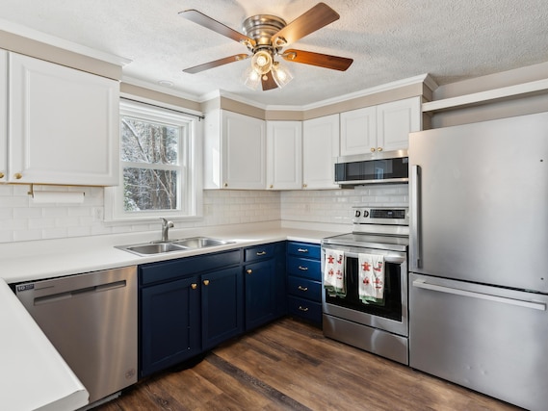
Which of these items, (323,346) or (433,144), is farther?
(323,346)

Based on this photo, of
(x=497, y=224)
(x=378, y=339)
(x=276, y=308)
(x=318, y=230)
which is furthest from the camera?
(x=318, y=230)

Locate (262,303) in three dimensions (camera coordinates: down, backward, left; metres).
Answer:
(0.94, -3.00, 0.11)

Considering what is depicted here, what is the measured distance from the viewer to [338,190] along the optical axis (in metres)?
3.56

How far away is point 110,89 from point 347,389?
2696 millimetres

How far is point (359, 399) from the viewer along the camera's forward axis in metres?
2.01

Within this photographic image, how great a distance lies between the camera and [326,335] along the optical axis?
2.85 m

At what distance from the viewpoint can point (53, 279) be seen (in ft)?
5.77

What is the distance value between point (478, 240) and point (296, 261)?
1617mm

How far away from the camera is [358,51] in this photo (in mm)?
2240

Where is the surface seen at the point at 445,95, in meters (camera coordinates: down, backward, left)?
(-1.02, -2.89, -1.59)

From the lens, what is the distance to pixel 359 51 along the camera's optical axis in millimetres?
2240

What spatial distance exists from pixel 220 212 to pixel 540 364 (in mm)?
2841

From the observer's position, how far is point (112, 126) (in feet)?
7.64

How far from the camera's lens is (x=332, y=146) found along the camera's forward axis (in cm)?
328

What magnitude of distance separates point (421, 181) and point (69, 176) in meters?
2.46

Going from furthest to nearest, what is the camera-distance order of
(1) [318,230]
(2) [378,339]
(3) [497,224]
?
(1) [318,230]
(2) [378,339]
(3) [497,224]

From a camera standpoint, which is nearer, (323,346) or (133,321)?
(133,321)

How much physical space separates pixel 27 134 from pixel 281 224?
2.80 m

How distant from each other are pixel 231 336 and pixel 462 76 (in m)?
3.00

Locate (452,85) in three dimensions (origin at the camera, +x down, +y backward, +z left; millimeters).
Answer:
(-1100, -2857, -1629)

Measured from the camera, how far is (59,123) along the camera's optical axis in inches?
81.9

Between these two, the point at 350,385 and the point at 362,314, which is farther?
the point at 362,314
